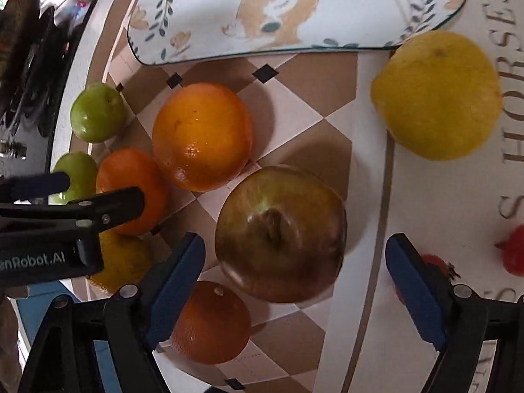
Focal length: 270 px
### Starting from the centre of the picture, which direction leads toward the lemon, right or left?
right

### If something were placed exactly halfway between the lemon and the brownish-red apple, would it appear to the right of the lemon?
no

